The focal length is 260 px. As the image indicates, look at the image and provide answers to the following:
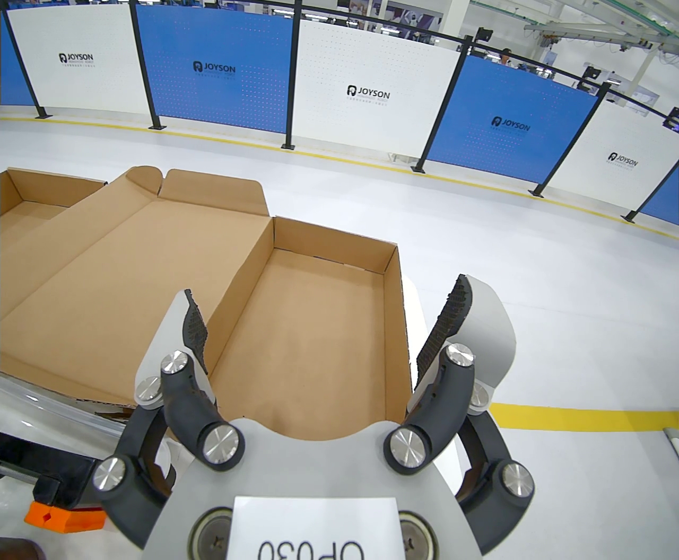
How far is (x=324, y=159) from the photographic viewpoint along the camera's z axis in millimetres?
2158

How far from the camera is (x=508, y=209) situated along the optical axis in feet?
6.660

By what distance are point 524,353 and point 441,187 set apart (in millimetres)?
1471

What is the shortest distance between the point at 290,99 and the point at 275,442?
2.421m

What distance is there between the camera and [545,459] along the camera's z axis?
2.657 ft

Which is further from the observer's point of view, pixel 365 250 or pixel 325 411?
pixel 365 250

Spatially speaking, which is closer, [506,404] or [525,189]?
[506,404]

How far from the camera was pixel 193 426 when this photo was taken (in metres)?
0.066

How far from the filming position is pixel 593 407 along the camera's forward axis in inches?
37.61

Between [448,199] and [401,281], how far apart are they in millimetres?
1945

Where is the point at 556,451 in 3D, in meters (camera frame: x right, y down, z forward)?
(0.820, 0.628, 0.830)

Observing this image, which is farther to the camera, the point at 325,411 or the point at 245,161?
the point at 245,161

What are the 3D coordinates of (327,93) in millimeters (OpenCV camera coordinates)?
(3, -1388, 1918)

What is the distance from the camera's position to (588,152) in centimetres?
206.9

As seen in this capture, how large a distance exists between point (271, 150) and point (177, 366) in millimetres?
2378

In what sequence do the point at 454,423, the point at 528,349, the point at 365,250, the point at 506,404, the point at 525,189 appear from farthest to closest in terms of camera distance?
the point at 525,189, the point at 528,349, the point at 506,404, the point at 365,250, the point at 454,423

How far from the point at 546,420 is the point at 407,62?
221.4 centimetres

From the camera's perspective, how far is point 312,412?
0.271m

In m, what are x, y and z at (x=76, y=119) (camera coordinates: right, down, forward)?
(-2.351, -1.465, 2.248)

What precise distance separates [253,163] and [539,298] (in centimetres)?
208.2

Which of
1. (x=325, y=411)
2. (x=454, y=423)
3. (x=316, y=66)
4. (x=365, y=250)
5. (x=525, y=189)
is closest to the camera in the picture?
(x=454, y=423)

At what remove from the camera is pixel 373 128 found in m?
2.040

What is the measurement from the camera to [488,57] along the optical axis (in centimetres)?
165.9
